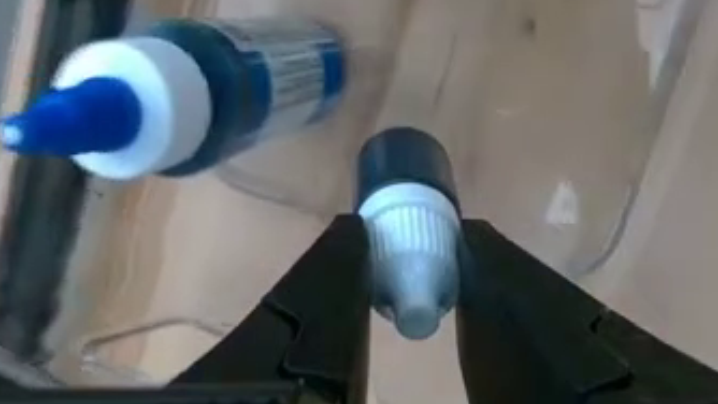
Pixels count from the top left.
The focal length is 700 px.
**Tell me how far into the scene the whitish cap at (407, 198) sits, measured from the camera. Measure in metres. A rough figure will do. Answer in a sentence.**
From the viewpoint of this photo, the whitish cap at (407, 198) is 0.11 metres away.

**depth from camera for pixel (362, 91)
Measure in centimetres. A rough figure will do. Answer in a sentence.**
The range from the camera to pixel (362, 91) is 22 centimetres.

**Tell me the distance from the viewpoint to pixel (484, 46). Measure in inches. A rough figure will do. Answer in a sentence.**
Pixel (484, 46) is at a depth of 8 inches.

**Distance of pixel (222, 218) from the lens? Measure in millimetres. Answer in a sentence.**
The estimated depth of pixel (222, 218) from the camera is 243 millimetres.

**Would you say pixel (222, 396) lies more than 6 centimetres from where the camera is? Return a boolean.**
False

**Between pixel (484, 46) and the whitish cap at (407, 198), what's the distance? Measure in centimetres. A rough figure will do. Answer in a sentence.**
The real-world distance between pixel (484, 46) and the whitish cap at (407, 198) is approximately 11 centimetres.

